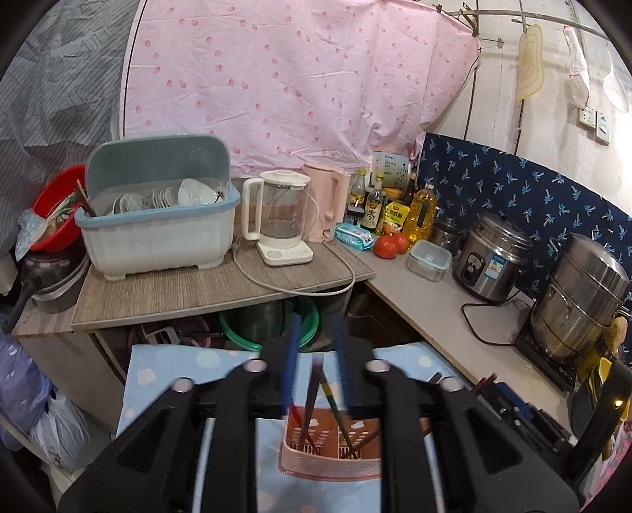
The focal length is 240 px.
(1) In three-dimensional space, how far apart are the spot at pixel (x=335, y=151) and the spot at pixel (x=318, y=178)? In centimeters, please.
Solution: 26.9 centimeters
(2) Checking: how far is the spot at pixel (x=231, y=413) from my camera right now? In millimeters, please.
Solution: 52 millimeters
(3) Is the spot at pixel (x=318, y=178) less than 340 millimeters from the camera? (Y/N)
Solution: N
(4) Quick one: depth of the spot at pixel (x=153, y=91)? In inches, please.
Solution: 17.5 inches
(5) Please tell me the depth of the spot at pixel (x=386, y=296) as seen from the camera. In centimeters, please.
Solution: 64.5 centimeters
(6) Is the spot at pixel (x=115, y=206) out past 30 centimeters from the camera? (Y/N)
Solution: Y
